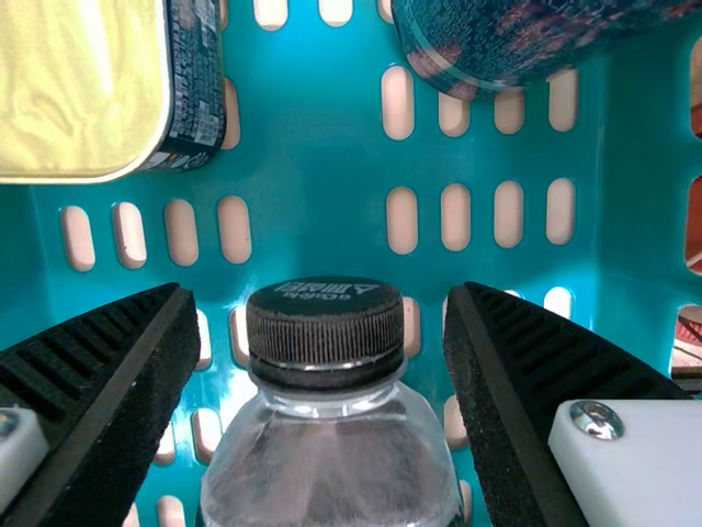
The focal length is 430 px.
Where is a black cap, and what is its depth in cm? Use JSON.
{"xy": [325, 334], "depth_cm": 9.1}
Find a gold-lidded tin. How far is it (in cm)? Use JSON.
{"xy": [111, 82], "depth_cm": 8.7}
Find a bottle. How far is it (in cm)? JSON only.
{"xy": [335, 445], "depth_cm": 9.6}
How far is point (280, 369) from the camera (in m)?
0.095
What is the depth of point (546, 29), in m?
0.074
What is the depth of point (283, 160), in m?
0.140
